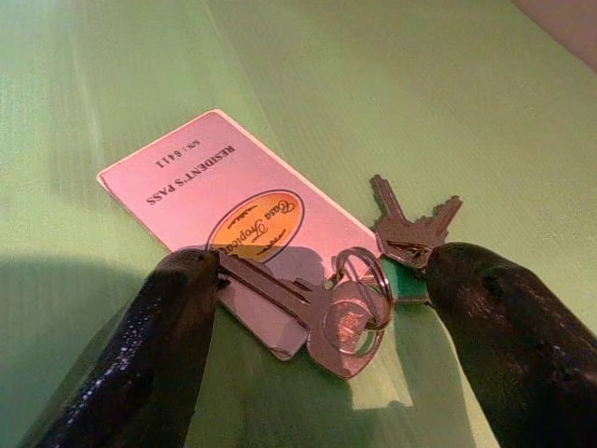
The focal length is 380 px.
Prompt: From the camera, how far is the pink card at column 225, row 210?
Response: 5.0 inches.

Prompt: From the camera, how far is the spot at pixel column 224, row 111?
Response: 6.4 inches.

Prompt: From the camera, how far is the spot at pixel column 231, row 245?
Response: 4.7 inches.

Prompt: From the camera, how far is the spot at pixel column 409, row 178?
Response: 6.4 inches.

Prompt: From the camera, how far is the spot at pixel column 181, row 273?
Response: 3.2 inches.

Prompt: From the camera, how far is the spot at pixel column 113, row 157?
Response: 5.4 inches.

